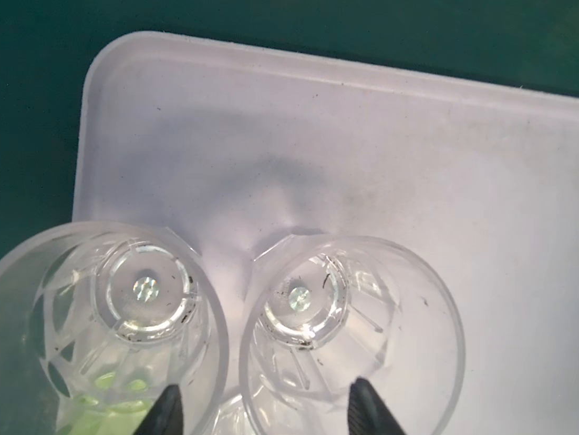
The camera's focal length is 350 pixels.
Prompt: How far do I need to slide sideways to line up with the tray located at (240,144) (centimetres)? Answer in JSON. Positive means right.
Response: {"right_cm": -1.1}

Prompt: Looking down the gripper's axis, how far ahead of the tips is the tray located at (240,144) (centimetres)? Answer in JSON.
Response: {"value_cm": 13.2}

